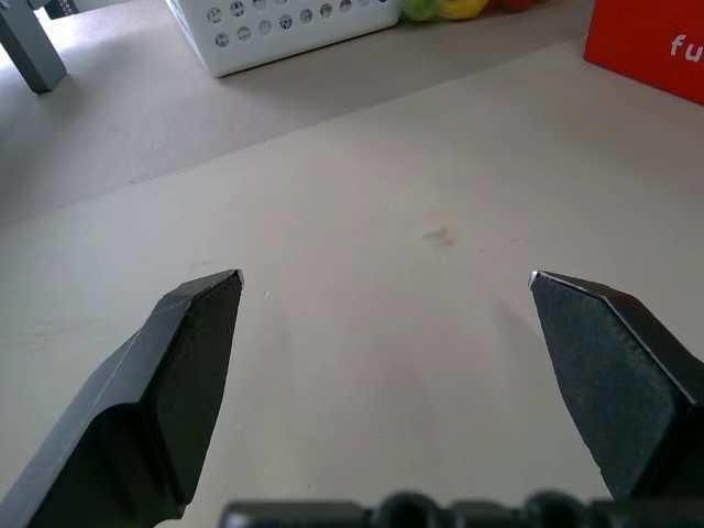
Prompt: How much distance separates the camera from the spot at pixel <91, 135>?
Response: 263mm from the camera.

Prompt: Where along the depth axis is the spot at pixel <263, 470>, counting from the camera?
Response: Roughly 110mm from the viewpoint.

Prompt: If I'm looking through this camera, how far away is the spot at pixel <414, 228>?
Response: Depth: 170mm.

